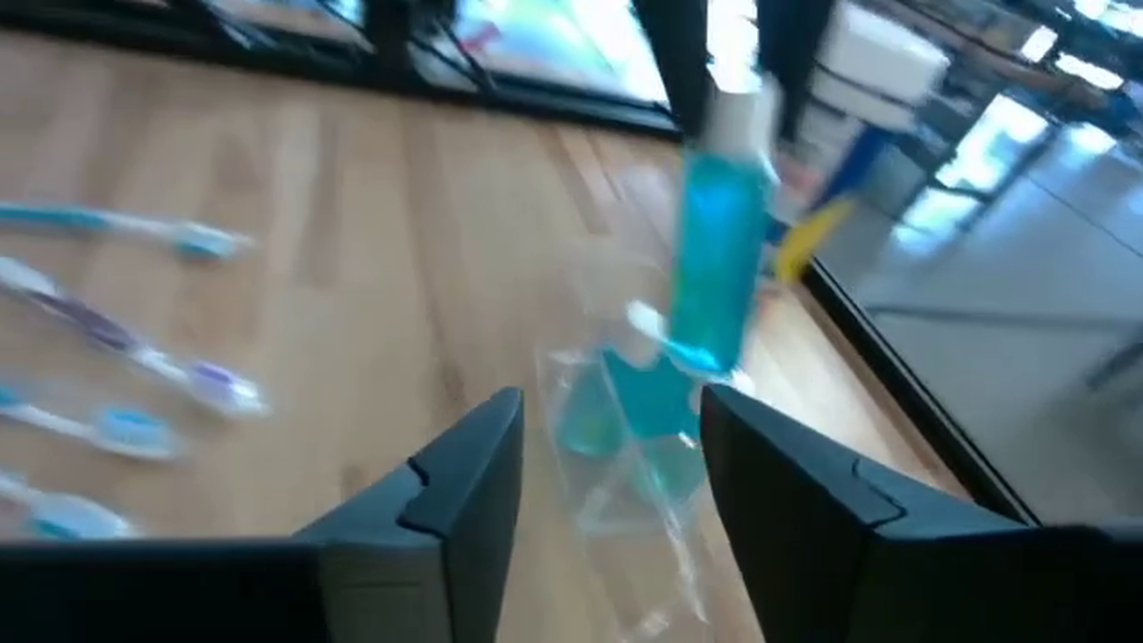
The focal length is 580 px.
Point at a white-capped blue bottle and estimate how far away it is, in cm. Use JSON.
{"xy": [727, 179], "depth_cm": 16.4}
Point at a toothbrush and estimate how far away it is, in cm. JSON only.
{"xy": [227, 393], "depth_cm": 27.0}
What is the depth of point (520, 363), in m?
0.36
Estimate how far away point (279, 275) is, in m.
0.35
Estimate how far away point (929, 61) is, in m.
0.39
